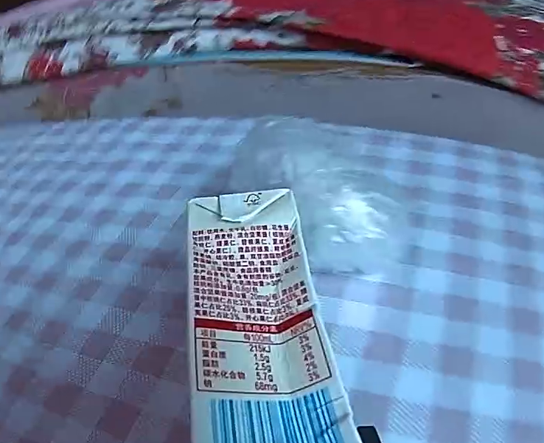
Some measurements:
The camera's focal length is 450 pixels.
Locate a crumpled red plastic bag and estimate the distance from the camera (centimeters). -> can't see any crumpled red plastic bag
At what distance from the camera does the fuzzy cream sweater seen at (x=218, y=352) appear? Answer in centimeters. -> no fuzzy cream sweater visible
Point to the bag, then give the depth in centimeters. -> (x=337, y=198), 17.9 cm
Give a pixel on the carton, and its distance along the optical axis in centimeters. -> (x=260, y=348), 10.4 cm
